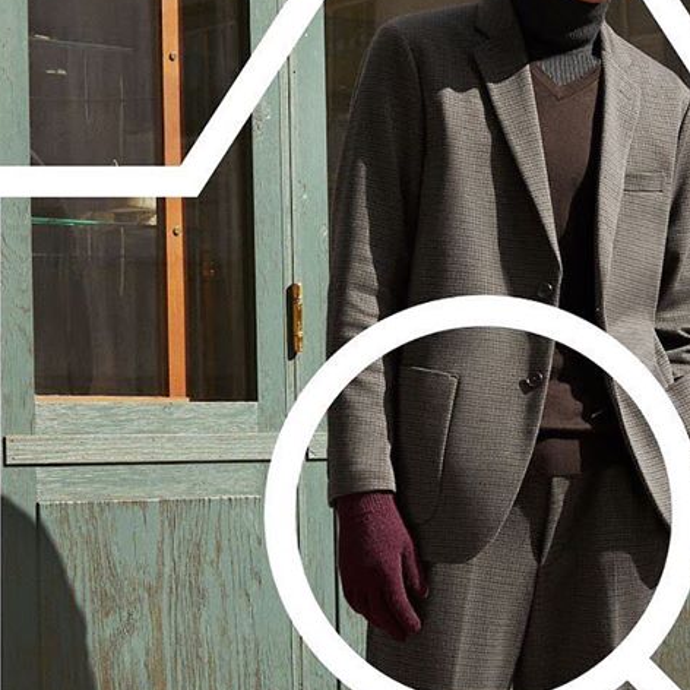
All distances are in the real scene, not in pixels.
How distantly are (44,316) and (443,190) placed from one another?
114 centimetres

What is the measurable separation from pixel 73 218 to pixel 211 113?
376 mm

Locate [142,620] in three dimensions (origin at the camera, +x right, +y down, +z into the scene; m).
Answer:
(-0.39, 0.53, 4.21)

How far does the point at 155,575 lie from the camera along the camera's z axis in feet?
13.9

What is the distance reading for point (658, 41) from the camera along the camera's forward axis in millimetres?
5079

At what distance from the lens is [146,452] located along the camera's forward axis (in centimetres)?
423

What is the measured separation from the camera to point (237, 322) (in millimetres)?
4441

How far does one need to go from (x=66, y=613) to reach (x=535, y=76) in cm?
140

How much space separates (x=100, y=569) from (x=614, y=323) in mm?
1261

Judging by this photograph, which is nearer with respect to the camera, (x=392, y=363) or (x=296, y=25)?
(x=392, y=363)

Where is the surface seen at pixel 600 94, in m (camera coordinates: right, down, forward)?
(0.41, -0.40, 3.49)

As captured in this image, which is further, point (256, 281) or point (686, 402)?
point (256, 281)

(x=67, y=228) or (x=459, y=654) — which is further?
(x=67, y=228)

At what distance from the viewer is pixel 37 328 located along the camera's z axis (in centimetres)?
422

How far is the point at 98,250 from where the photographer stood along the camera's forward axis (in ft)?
14.2

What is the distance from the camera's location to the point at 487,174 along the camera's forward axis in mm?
3374

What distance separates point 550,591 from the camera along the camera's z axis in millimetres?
3393

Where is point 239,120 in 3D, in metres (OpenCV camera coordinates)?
(-0.21, -0.44, 4.41)

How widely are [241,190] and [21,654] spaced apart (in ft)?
3.41

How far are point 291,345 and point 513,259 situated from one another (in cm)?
114

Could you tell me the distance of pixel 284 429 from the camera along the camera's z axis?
13.6ft
